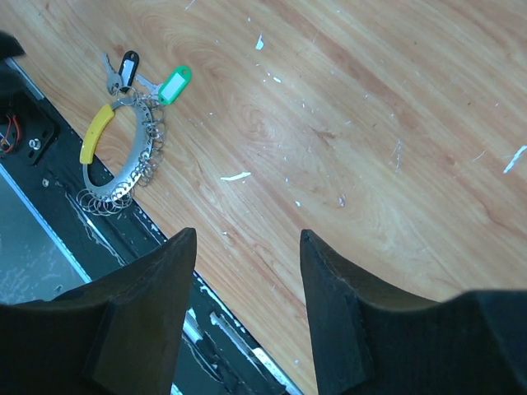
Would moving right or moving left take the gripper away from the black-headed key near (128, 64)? Right
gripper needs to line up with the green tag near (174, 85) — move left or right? Left
